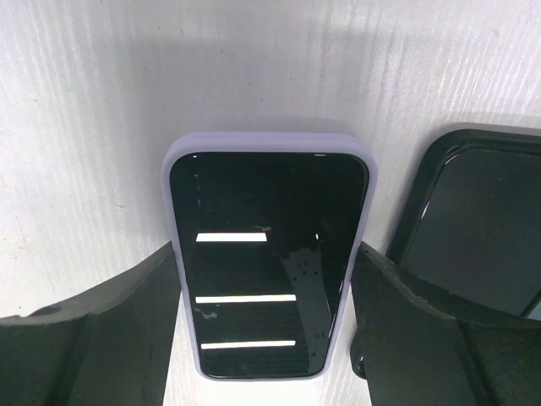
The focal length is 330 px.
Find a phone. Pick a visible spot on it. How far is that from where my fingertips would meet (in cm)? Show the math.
Where the fingertips would meet: pixel (268, 246), depth: about 14.9 cm
Phone: pixel (267, 207), depth: about 12.1 cm
Forward = object depth - fingertip depth = 12.1 - 14.9 = -2.8 cm
Right of the fingertips: about 0.0 cm
Down from the fingertips: about -1.8 cm
Straight-line distance = sqrt(forward^2 + right^2 + down^2) = sqrt((-2.8)^2 + 0.0^2 + (-1.8)^2) = 3.3 cm
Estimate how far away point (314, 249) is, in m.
0.133
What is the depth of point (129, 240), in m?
0.152
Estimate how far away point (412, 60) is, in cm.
11.0
